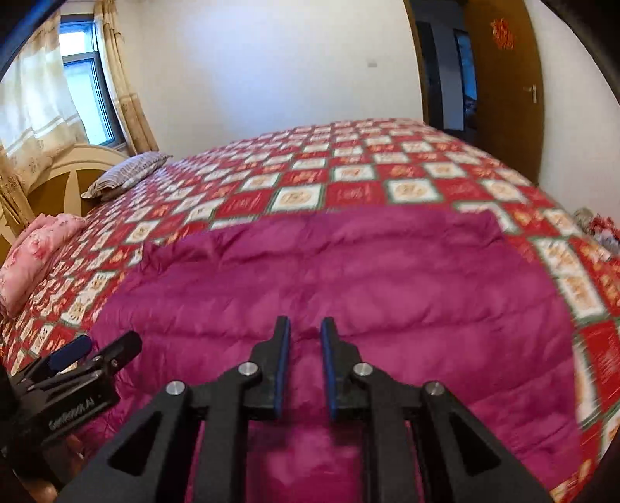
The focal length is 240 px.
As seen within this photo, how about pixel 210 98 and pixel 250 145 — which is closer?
pixel 250 145

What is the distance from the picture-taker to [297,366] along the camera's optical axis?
0.118 meters

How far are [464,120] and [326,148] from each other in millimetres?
4102

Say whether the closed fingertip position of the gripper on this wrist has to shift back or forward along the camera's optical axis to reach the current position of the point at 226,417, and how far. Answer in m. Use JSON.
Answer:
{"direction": "back", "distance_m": 0.076}

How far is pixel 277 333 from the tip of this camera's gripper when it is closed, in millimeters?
31

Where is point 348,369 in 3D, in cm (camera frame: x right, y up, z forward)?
(1.6, -3.8, 7.8)

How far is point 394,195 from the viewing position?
0.344 m

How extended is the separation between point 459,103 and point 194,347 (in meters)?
4.622

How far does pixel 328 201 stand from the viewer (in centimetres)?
36.4

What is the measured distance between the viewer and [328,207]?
350 millimetres

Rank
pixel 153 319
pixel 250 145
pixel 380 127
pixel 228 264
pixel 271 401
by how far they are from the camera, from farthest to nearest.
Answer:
pixel 250 145 > pixel 380 127 > pixel 228 264 > pixel 153 319 > pixel 271 401

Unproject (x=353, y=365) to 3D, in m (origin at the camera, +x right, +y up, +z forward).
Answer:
(0.019, -0.037, 0.081)

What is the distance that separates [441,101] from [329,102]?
101.11 inches

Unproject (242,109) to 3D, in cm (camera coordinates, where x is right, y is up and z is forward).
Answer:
(-54.9, 140.4, 177.6)

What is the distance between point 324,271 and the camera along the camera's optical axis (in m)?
0.175

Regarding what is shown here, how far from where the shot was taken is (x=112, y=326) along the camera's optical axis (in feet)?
0.559

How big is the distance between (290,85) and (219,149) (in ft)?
3.707

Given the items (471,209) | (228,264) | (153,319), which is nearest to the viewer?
(153,319)

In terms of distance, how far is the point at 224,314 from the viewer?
16.1cm

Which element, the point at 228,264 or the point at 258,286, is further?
the point at 228,264

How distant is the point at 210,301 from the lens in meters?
0.173

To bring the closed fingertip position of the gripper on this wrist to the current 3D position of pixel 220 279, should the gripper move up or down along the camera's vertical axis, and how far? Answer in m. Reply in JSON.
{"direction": "up", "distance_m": 0.023}

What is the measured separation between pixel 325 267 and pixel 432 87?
4.210 meters

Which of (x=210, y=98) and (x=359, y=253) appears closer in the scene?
(x=359, y=253)

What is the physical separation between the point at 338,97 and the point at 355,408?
2.237 metres

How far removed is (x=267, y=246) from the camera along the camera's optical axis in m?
0.217

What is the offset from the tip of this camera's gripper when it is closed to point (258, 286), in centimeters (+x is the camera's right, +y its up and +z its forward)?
(-3.5, 1.9, 5.0)
